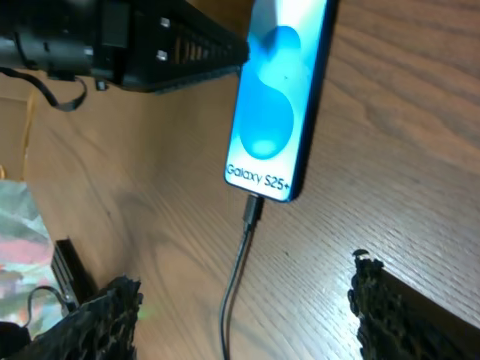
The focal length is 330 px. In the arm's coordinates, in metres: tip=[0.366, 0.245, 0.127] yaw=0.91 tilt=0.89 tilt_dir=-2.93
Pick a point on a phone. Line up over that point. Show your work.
Phone: pixel (291, 23)
Going straight down, the gripper lands at: (391, 253)
Offset right in the picture ≈ -0.056 m
Offset up in the picture ≈ 0.159 m
Picture right, in the arm's axes = (cos(yaw), sin(yaw)) = (cos(0.91), sin(0.91)) = (0.614, 0.790)
Picture up, in the arm's axes = (-sin(yaw), cos(yaw)) = (-0.790, 0.614)
Move = offset right * picture right + offset up * picture up = -0.056 * (0.614, 0.790) + 0.159 * (-0.790, 0.614) = (-0.160, 0.053) m
New position = tip + move = (0.366, 0.245) + (-0.160, 0.053) = (0.206, 0.298) m
Length of the move = sqrt((-0.160)^2 + 0.053^2) = 0.169 m
Lined up already (within 0.02 m)? 0.169 >= 0.02, so no
